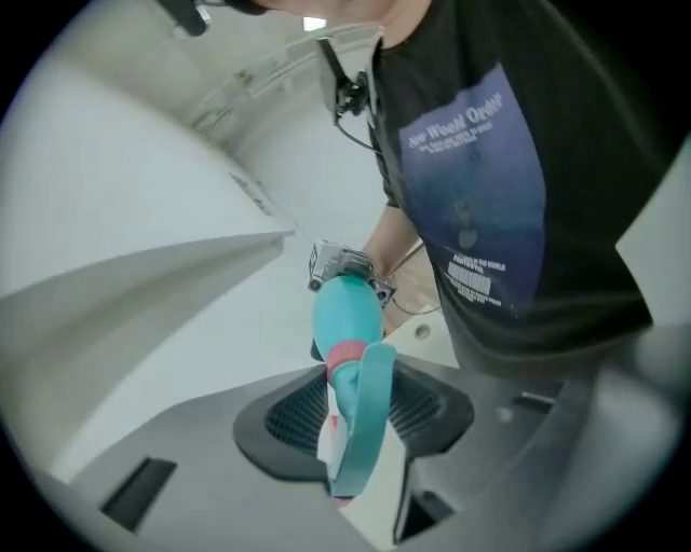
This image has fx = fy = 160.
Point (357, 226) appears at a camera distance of 230 centimetres.
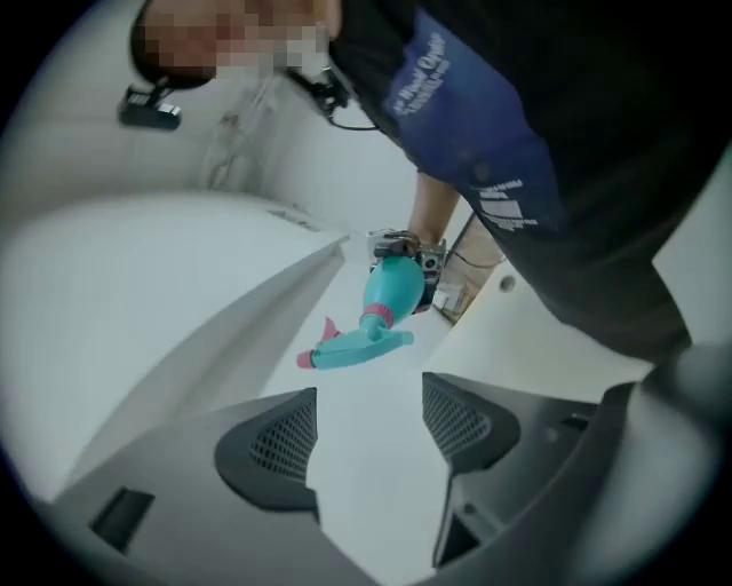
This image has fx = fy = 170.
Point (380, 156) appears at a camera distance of 190 centimetres.
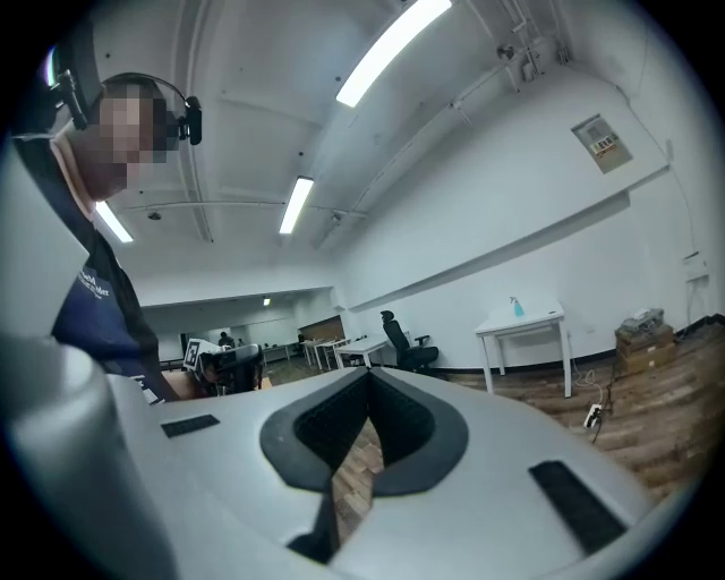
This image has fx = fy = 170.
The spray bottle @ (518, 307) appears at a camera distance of 132 centimetres.
